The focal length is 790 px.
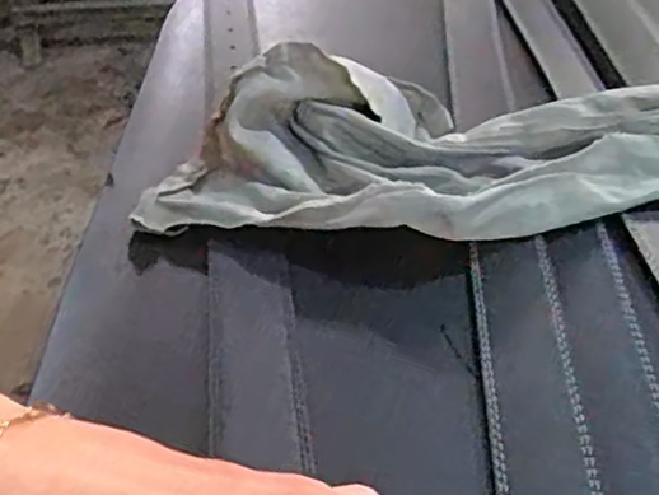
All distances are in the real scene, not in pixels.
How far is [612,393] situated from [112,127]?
1.85 metres

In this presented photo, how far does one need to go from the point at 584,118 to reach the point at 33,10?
2464 mm

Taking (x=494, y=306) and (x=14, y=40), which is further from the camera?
(x=14, y=40)

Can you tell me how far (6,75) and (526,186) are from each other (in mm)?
2254

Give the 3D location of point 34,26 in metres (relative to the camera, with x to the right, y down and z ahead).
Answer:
(-0.907, -0.684, 2.482)

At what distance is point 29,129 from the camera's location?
6.753 ft

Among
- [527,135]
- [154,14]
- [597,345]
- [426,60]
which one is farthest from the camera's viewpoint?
[154,14]

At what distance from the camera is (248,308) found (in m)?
0.32

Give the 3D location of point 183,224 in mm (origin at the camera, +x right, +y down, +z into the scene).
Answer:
(-64, -10, 353)

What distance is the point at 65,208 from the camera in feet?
5.87

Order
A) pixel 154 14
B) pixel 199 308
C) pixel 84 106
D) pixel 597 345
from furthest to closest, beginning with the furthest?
pixel 154 14, pixel 84 106, pixel 199 308, pixel 597 345

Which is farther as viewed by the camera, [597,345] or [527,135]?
[527,135]

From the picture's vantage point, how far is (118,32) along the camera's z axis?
7.966ft

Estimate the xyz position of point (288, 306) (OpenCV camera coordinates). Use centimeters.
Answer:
(-1.6, 2.3, 32.1)

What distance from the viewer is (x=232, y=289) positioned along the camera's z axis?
1.082ft

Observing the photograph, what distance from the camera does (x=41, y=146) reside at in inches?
77.77

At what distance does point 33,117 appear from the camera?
2.10m

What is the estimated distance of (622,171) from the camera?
1.142ft

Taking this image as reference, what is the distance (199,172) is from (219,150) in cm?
1.6

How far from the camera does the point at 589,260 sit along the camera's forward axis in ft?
1.05

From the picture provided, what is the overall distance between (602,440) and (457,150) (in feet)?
0.53

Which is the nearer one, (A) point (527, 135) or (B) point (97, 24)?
(A) point (527, 135)

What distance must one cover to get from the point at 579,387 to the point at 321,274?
0.372 ft
